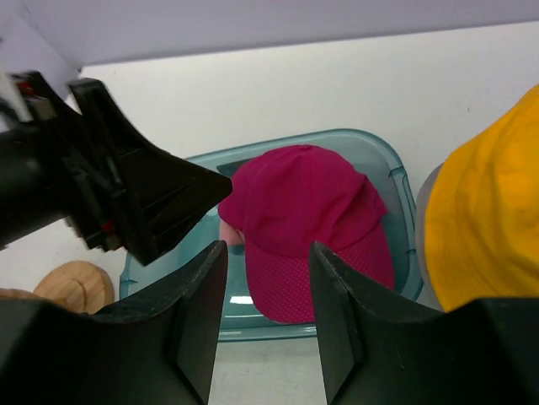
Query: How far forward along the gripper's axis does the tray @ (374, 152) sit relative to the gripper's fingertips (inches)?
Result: 8.9 inches.
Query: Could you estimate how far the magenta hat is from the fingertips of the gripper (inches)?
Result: 8.5 inches.
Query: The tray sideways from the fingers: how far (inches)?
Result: Right 5.2 inches.
